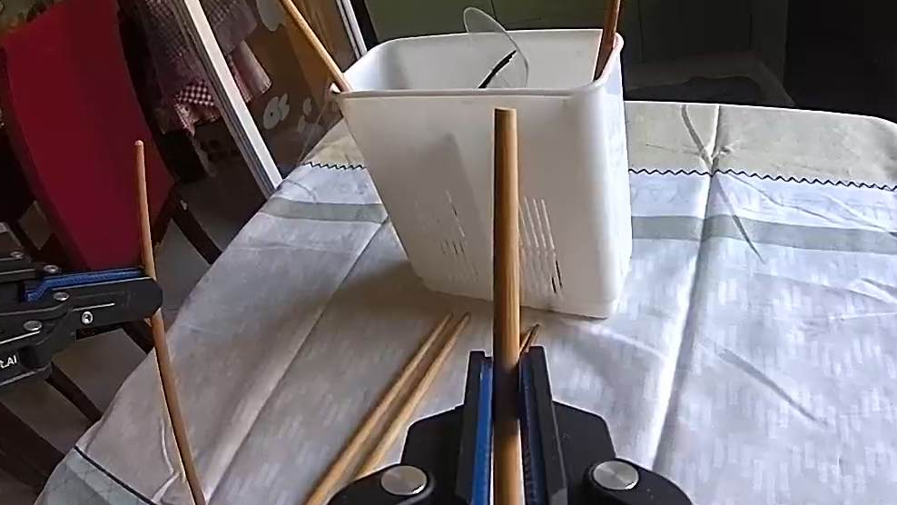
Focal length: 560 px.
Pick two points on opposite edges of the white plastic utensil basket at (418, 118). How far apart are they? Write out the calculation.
True size ≈ 15.7 cm
Opposite edges: (478, 34), (490, 298)
Size in the image = √((490 − 478)² + (298 − 34)²) = 264 px
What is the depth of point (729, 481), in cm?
23.4
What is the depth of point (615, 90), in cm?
24.0
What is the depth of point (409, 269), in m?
0.395
